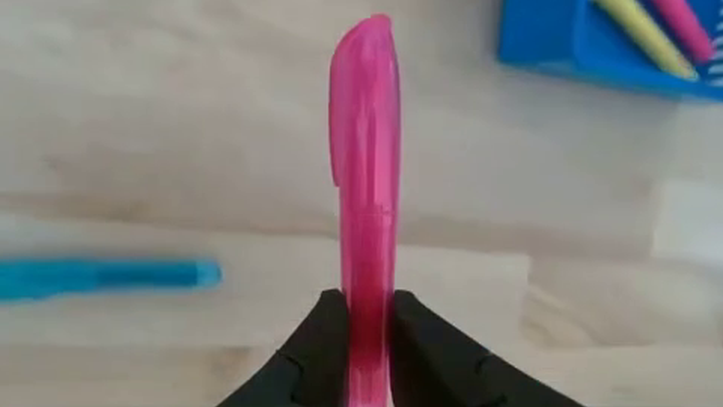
> Find the depth of the blue marker near (x=76, y=278). Roughly is fine.
~155 millimeters
> What's the range from the camera to the pink marker near (x=660, y=2)? Roughly is fine.
~242 millimeters
> Quick one: how much further out is the point at (x=518, y=365) than the point at (x=70, y=125)? Roughly is fine.
~91 millimeters
> Figure out whether the point at (x=398, y=306) or the point at (x=366, y=2) is nearer the camera.
the point at (x=398, y=306)
> Could you estimate how far the point at (x=208, y=128) is from the camera? Roughly is fine.
~175 millimeters
